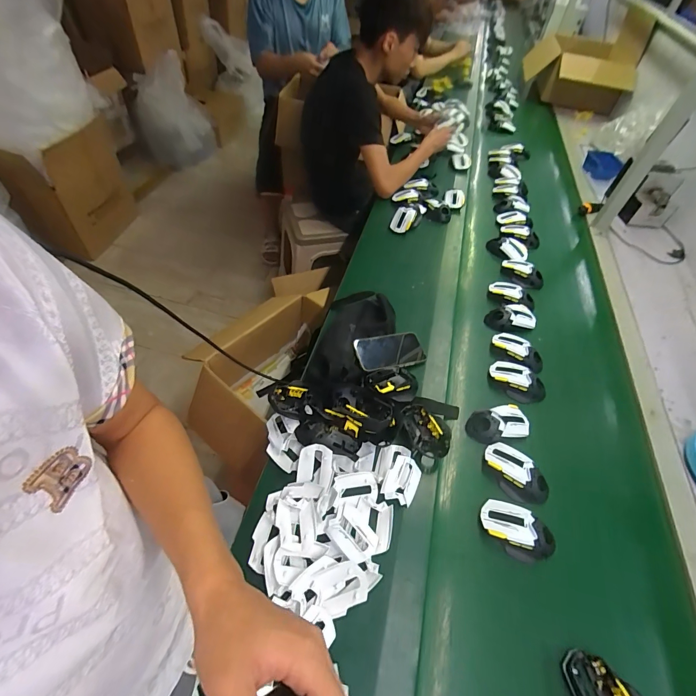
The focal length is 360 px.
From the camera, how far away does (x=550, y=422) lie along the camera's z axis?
76.2 cm

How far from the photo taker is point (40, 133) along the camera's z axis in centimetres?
140.9

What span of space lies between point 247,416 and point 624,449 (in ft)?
2.54

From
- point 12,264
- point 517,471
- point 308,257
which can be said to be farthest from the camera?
point 308,257

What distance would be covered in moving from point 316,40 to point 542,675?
2.16 m

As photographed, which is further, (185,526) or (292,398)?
(292,398)

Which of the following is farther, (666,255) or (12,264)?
(666,255)

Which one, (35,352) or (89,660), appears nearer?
(35,352)

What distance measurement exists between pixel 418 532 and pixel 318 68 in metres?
1.65

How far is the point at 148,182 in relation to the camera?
2.01 metres

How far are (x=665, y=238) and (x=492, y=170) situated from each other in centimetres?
59.1

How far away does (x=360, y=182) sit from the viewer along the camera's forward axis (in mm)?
1411

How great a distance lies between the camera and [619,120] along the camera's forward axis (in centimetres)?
137.6

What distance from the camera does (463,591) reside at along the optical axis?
1.778 ft

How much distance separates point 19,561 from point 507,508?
609mm

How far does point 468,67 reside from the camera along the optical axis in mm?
1837

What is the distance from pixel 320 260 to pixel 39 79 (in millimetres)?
1234

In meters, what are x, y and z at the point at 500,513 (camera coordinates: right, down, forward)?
(0.248, 0.271, 0.589)

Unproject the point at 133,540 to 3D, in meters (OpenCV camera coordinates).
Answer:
(-0.200, 0.179, 0.337)

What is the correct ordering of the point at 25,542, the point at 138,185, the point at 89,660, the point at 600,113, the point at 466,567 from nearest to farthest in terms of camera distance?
the point at 25,542 < the point at 89,660 < the point at 466,567 < the point at 600,113 < the point at 138,185

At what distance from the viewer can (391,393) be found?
701mm

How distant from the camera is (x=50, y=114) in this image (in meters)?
1.41

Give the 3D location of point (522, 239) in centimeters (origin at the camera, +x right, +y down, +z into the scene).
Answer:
(50.7, -31.4, 104.7)
